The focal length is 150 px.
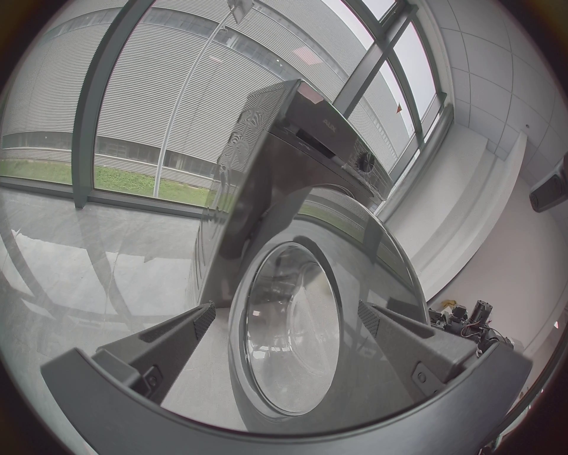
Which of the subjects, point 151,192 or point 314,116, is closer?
point 314,116

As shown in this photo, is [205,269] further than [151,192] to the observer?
No

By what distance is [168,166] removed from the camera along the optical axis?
787 mm

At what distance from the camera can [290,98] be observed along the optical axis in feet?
0.74

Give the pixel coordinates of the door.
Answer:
(289,331)

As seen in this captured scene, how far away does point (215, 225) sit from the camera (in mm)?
432

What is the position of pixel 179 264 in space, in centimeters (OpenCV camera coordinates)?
(-54.1, 19.8, 68.4)

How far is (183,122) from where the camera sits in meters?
0.67

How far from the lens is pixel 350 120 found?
1081mm

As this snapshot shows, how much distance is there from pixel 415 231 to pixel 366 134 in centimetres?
175.2

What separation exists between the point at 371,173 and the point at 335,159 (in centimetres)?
17.9

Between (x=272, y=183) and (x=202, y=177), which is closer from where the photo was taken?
(x=272, y=183)

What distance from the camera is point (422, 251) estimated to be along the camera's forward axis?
1.89m

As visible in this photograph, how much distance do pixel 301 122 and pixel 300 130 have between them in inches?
0.69

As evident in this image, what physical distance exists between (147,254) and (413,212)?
3.08 m

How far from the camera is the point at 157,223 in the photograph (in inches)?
31.15

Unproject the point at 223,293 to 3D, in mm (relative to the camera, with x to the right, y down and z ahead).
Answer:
(-235, 260, 540)

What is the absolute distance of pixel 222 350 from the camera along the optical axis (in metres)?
0.48
